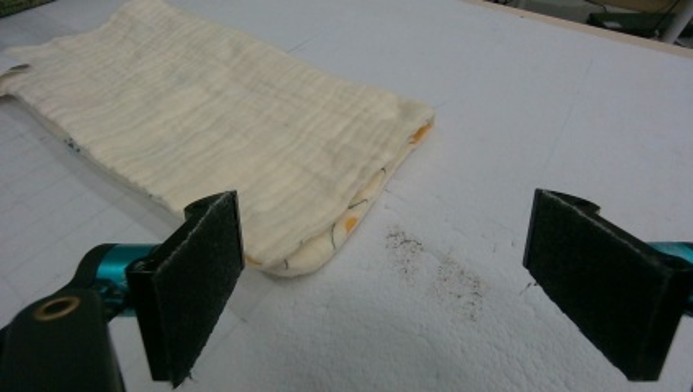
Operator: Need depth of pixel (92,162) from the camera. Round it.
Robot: About 20 centimeters.
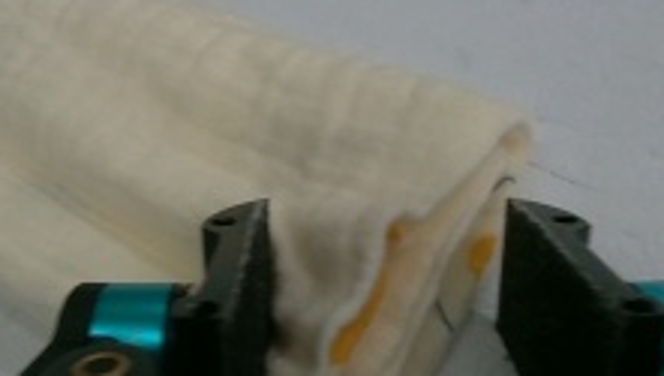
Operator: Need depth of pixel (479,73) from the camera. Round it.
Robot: About 14 centimeters.
